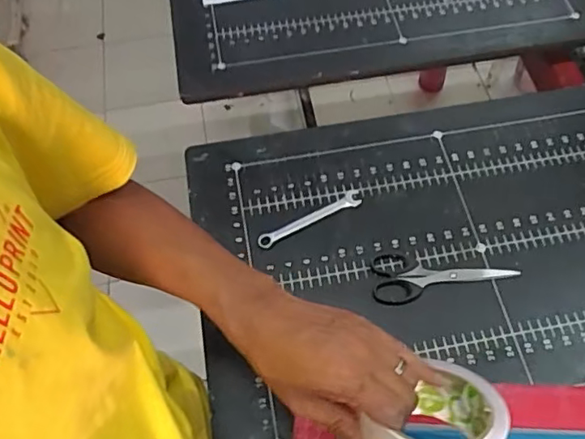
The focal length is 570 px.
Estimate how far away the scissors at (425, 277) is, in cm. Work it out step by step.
Opposite edges: (373, 272), (521, 272)
Actual size across the line of sight: about 15.6 cm
Size in pixels = 521 - 373 = 148 px
Distance from the camera = focal length * actual size / size in pixels = 570 * 15.6 / 148 = 60.1 cm
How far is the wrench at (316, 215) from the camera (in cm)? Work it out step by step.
Opposite edges: (257, 243), (358, 196)
Actual size across the line of sight: about 12.5 cm
Size in pixels = sqrt((358 - 257)^2 + (243 - 196)^2) = 111 px
Distance from the camera = focal length * actual size / size in pixels = 570 * 12.5 / 111 = 64.2 cm
